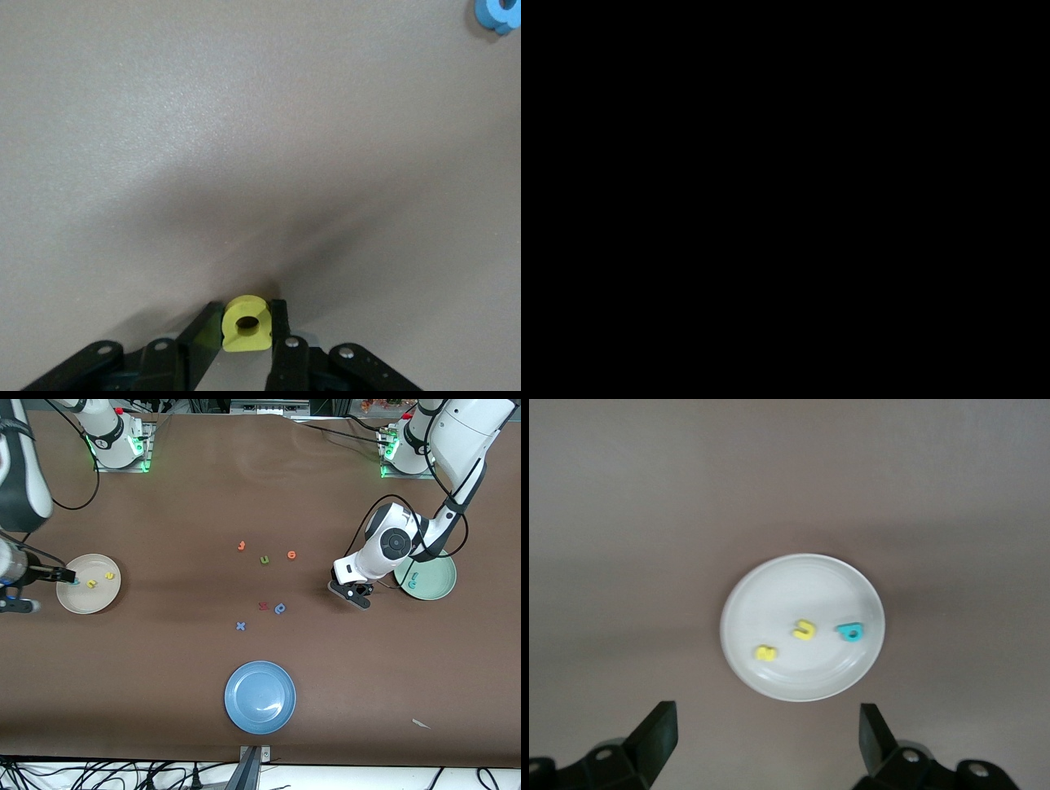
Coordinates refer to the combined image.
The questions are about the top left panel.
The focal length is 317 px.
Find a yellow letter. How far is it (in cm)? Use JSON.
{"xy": [245, 324], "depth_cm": 15.3}
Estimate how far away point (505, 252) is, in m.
0.176
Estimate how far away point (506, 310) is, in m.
0.179
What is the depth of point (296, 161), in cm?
15.4
